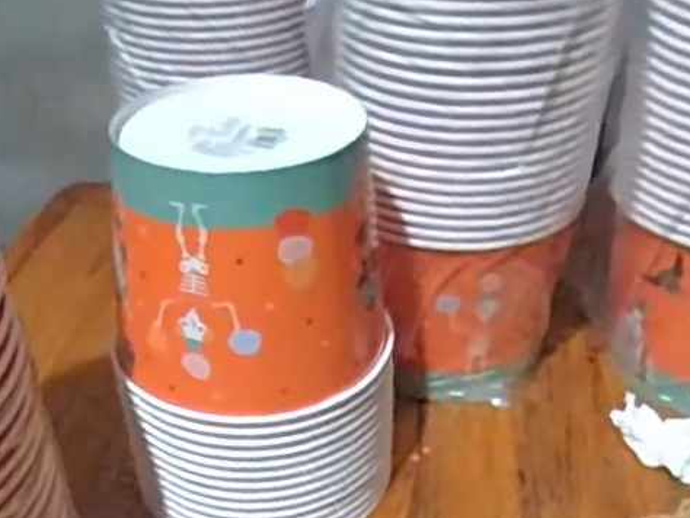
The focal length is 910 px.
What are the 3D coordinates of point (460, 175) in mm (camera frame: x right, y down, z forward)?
(67, -48, 553)

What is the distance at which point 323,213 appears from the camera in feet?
1.462

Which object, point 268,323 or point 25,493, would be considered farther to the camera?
point 268,323

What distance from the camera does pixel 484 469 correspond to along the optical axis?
58.6 cm

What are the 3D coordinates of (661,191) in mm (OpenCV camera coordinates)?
(187, -38, 567)

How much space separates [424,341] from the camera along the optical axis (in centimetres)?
61.8

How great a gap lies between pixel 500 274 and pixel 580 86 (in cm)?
12.0

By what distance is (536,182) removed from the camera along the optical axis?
56.3 centimetres

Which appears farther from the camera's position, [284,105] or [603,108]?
[603,108]

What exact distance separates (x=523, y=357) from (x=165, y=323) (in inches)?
11.55

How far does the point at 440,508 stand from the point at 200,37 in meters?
0.368

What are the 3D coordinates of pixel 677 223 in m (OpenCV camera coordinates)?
(0.196, -0.019, 0.562)

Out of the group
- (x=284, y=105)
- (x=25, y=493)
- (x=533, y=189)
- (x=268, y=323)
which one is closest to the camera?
(x=25, y=493)

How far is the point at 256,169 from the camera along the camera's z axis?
0.437m

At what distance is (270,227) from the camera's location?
0.433 m

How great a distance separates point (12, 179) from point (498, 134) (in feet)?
2.058

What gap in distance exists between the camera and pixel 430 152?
0.552m

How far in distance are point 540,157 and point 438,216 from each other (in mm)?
67

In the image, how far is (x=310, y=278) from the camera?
0.450 meters

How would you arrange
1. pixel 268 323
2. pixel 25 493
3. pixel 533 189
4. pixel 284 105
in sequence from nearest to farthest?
pixel 25 493 → pixel 268 323 → pixel 284 105 → pixel 533 189

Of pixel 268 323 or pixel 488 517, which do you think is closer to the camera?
pixel 268 323

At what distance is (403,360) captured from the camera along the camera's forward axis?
0.633m

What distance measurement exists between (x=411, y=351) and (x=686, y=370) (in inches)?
7.11
